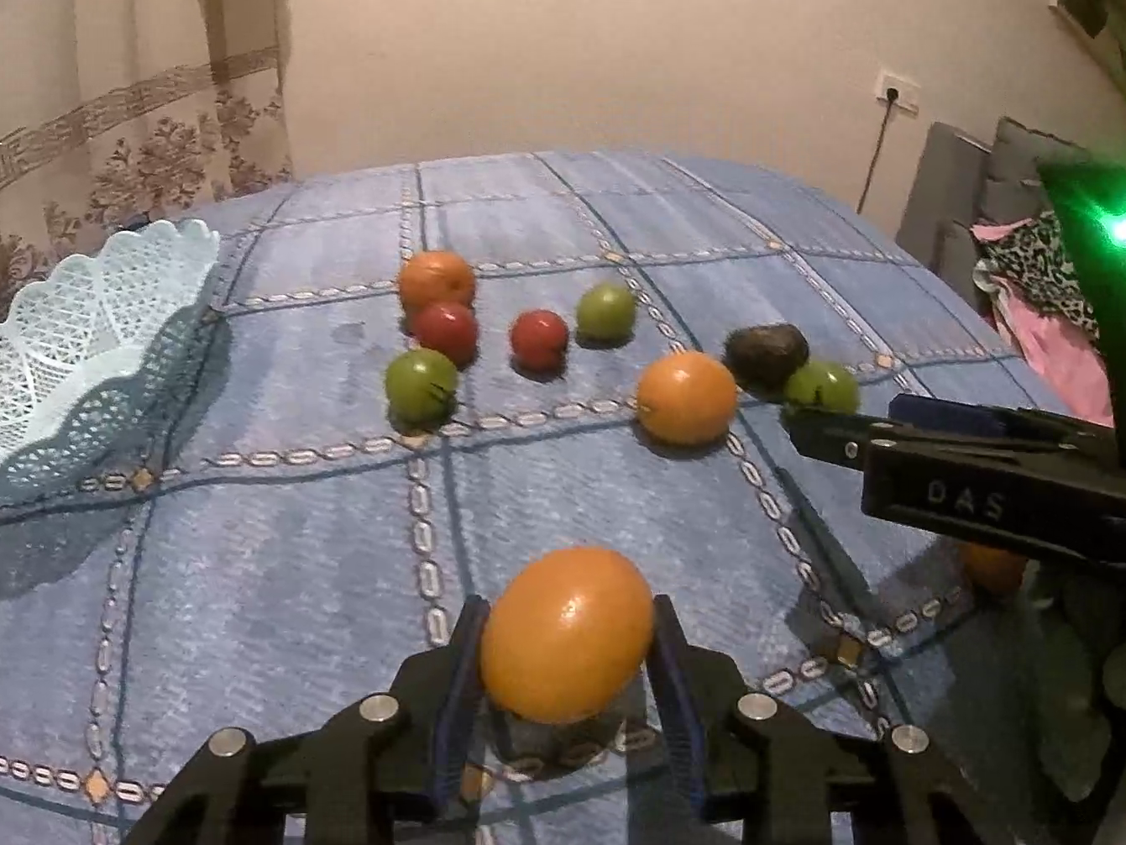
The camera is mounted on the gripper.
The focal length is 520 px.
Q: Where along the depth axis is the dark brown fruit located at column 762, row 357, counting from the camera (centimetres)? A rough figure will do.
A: 22 centimetres.
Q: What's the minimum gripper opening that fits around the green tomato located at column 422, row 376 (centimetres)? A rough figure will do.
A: 3 centimetres.
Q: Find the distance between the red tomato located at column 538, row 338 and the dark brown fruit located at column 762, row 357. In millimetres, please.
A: 102 millimetres.
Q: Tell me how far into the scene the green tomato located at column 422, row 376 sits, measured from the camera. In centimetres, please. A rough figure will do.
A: 19 centimetres.
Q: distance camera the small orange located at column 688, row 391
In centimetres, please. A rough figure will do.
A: 19 centimetres.
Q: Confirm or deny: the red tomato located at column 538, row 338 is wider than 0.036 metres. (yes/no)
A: No.
